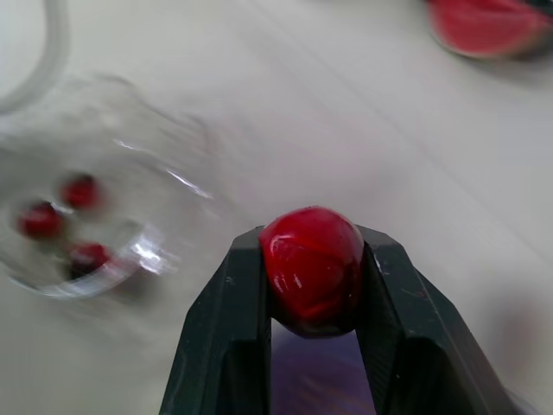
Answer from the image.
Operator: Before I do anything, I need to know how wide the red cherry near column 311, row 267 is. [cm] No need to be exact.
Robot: Approximately 2 centimetres.
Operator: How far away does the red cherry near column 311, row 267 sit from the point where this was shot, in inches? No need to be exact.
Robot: I'd say 3 inches.
